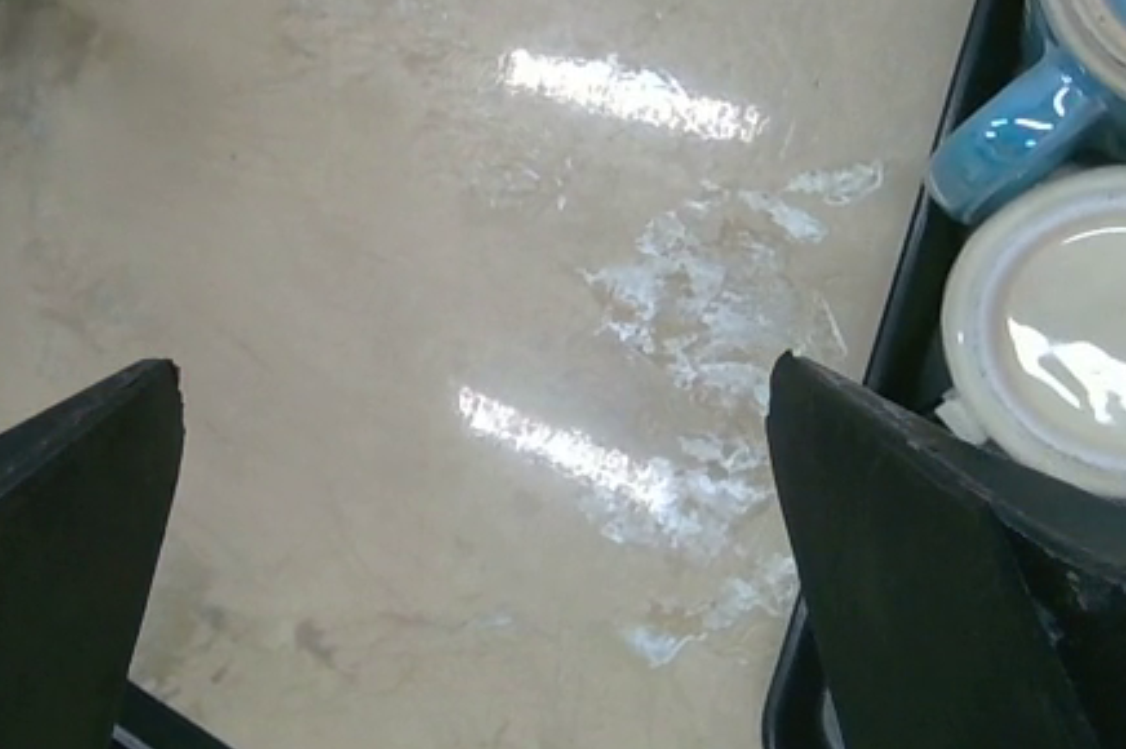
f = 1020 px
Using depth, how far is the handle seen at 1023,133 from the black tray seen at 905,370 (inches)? Somewhere around 4.5 inches.
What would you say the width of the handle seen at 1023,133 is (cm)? Best guess: 2.3 centimeters.
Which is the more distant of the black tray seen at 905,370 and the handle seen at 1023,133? Farther: the black tray
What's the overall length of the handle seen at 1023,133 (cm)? close to 5.0 centimeters
